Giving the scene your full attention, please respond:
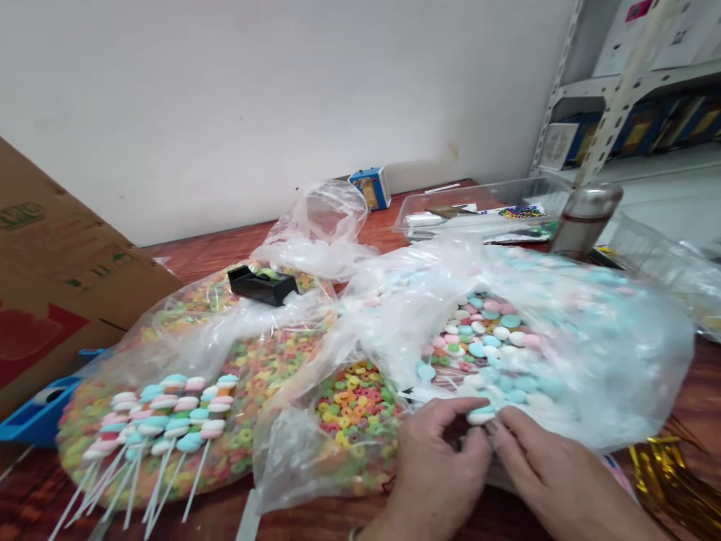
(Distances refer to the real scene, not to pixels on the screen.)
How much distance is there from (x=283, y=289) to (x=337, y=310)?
0.12 metres

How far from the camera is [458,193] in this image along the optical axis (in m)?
0.77

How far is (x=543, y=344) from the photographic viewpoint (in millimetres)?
333

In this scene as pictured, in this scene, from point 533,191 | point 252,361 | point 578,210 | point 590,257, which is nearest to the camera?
point 252,361

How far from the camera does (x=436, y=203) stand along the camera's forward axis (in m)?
0.78

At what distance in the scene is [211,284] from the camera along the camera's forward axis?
1.726ft

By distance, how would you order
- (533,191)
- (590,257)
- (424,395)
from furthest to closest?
(533,191), (590,257), (424,395)

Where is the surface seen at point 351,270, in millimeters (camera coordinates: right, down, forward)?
(-21, -1, 487)

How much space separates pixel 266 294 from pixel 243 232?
832 mm

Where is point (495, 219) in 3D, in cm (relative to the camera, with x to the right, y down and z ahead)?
(32.3, -16.6, 59.1)

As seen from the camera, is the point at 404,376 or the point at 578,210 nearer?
the point at 404,376

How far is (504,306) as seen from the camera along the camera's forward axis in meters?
0.40

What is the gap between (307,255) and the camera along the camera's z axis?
47.4 cm

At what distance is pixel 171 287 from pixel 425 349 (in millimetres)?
779

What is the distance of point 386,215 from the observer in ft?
2.98

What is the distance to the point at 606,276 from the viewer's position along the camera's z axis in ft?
1.33

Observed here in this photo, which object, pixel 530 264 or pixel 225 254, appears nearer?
pixel 530 264

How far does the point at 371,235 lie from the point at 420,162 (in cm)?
51.3

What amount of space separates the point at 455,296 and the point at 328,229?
44.1 centimetres

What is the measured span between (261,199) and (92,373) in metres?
1.08

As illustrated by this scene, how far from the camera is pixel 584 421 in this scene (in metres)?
0.28

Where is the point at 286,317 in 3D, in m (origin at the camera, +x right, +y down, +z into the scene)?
(-0.126, 0.105, 0.390)
